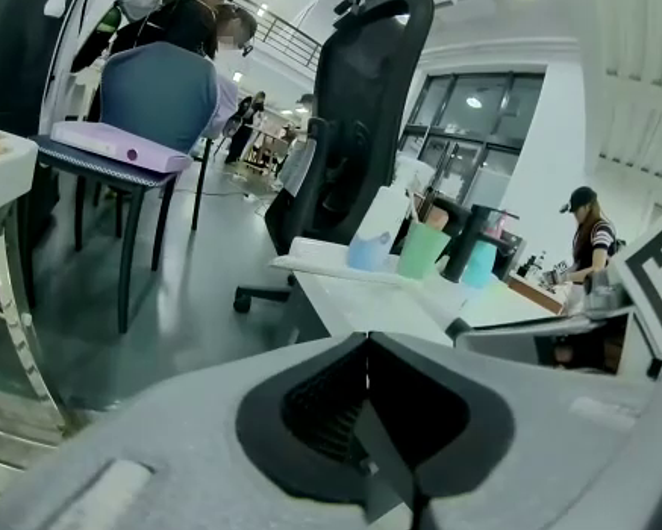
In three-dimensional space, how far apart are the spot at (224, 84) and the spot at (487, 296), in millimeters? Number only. 1130
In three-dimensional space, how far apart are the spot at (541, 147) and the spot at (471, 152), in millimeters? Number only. 1545
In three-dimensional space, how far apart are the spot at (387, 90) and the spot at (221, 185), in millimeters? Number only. 2399
